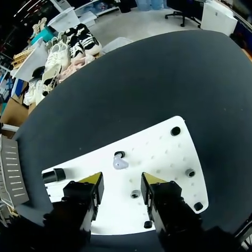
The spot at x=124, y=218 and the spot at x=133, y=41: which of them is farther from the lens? the spot at x=133, y=41
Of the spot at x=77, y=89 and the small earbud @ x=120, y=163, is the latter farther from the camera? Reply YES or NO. NO
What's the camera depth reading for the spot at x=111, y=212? ~5.3 inches
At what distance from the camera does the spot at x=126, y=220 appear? ~5.0 inches
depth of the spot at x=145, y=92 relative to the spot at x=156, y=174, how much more ~1.3 inches
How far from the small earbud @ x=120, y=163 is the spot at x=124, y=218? ~4.1 inches
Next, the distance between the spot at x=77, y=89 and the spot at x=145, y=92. ~5.4 inches
